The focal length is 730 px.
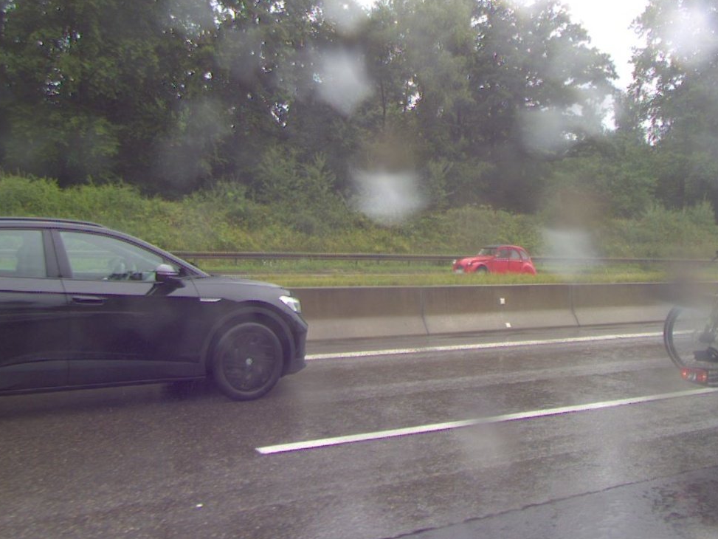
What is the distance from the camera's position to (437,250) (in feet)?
132

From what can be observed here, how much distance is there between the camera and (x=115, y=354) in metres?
6.31

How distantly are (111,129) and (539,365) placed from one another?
3536 centimetres

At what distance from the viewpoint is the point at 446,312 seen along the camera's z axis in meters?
12.2

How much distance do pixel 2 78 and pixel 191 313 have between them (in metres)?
41.2

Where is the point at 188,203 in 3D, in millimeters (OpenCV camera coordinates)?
(-8970, -3339, 38091)

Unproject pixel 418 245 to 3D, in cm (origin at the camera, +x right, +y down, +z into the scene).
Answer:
(359, -140, 4355)

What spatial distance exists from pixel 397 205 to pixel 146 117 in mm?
15733

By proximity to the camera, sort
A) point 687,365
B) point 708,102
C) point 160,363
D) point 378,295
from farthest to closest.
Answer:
1. point 708,102
2. point 378,295
3. point 160,363
4. point 687,365

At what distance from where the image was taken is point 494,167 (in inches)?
2614

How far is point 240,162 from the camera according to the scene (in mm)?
49102

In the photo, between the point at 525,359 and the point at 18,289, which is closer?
the point at 18,289

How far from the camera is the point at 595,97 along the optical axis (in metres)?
56.1

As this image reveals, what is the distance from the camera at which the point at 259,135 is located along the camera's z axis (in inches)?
2142

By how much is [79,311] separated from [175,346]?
0.88 m

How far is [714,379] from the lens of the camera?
17.4 ft

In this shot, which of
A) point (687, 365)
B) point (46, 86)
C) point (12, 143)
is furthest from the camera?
point (46, 86)

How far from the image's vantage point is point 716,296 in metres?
5.80

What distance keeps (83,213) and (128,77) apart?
34.2ft

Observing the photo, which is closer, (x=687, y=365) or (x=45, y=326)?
(x=687, y=365)

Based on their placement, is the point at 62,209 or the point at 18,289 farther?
the point at 62,209

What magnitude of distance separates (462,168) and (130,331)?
5149 cm

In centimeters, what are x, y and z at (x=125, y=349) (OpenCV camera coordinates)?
(-202, 66, 631)
